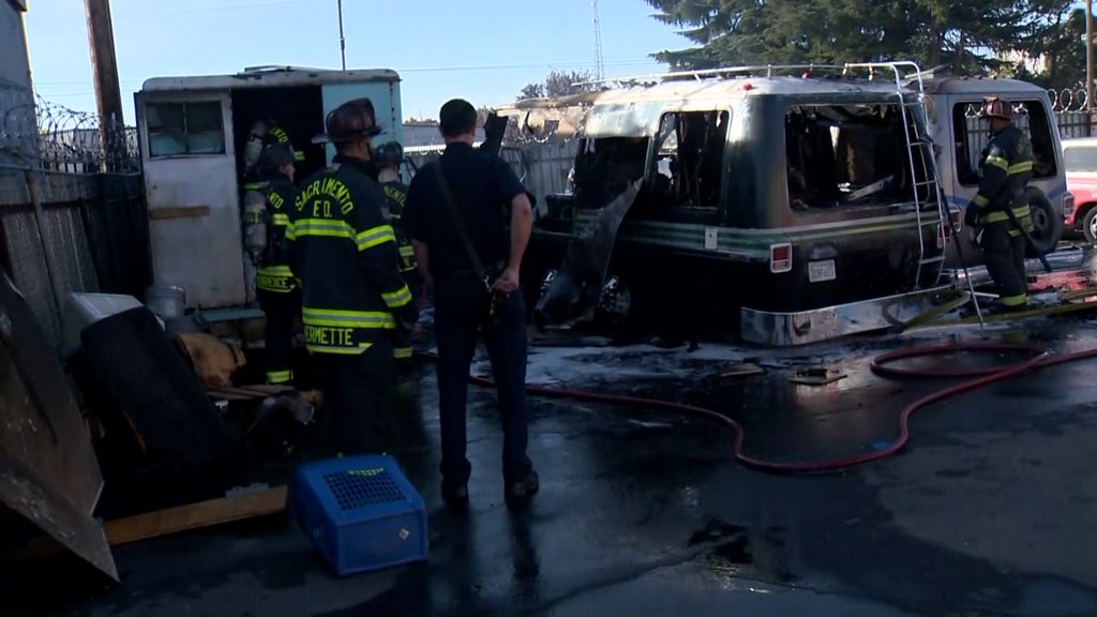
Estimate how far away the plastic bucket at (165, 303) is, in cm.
832.0
